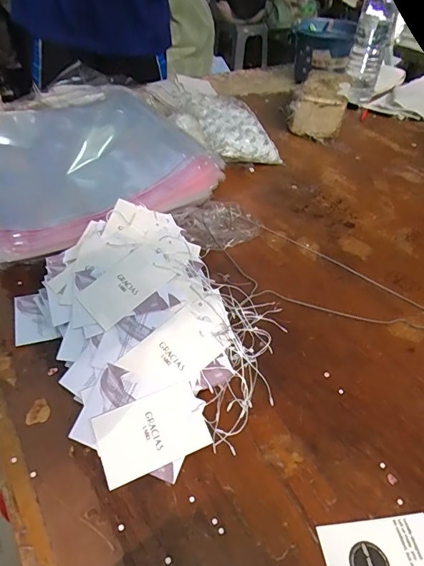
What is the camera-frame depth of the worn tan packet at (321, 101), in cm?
87.5
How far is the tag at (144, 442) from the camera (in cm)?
34.6
